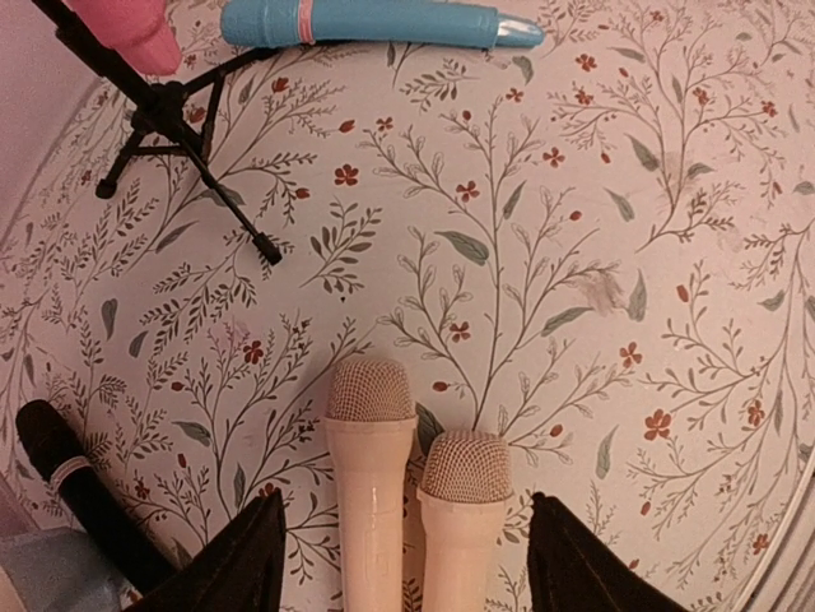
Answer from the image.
Query: Suppose someone stood far beyond both objects, looking straight back toward the camera. Which would be nearer to them, the black microphone near x=55, y=451 or the pink microphone near x=131, y=26?
A. the pink microphone
B. the black microphone
Result: B
Query: Is it wrong to say that the blue microphone near x=273, y=24 sits right of the black microphone near x=55, y=451 from the camera's point of view?
A. no
B. yes
Result: A
Query: Which of the black microphone near x=55, y=451 or the pink microphone near x=131, y=26 could the wrist camera touch with a longer straight move?
A. the pink microphone
B. the black microphone
Result: B
Query: If the blue microphone near x=273, y=24's image x-coordinate (increasing rightward) were mistakenly reported using the black microphone near x=55, y=451's, would the value be too large or too small?
A. too large
B. too small
Result: B
Query: Suppose the image is mirrored top-to-bottom; is the black microphone near x=55, y=451 then positioned higher in it than the blue microphone near x=273, y=24?
A. yes
B. no
Result: A
